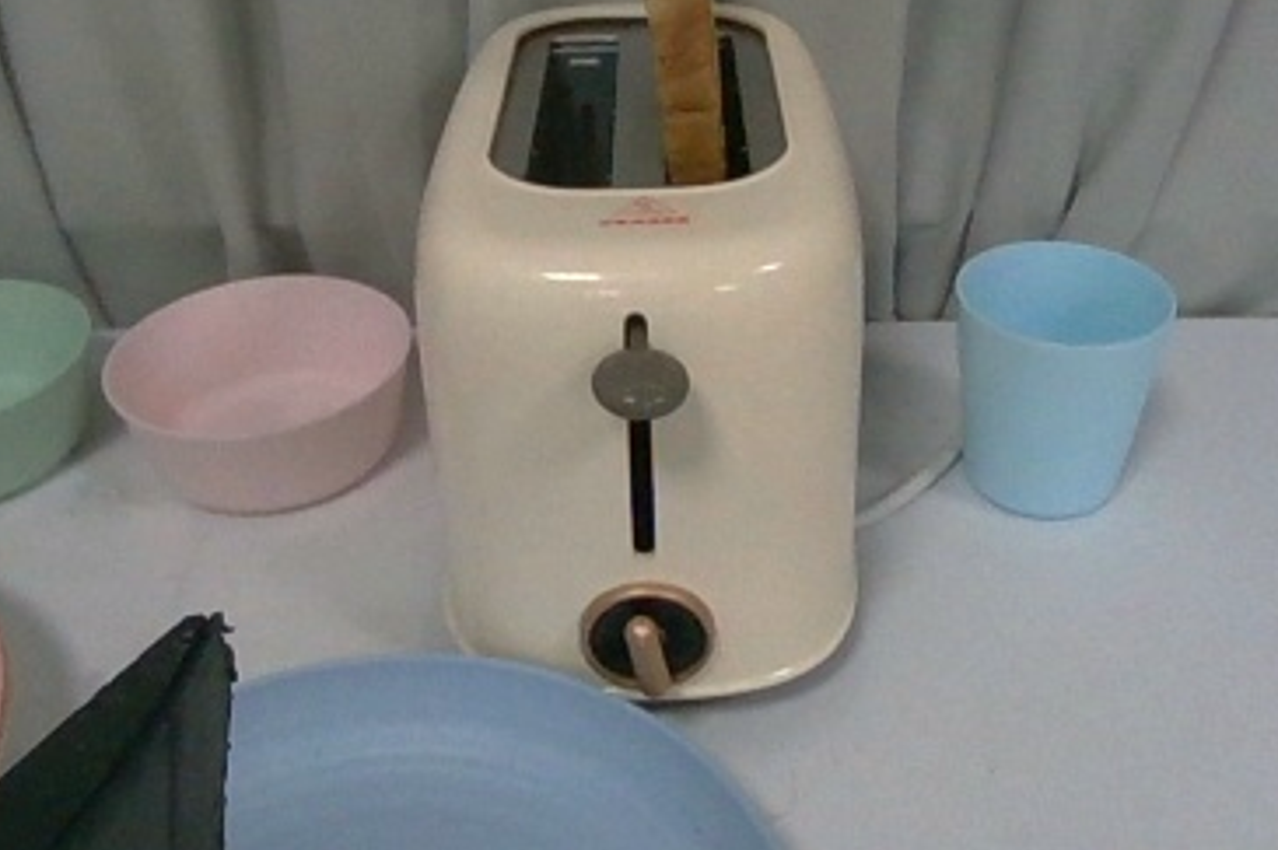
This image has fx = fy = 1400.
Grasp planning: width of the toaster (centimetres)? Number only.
12.1
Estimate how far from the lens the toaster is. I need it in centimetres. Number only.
35.5
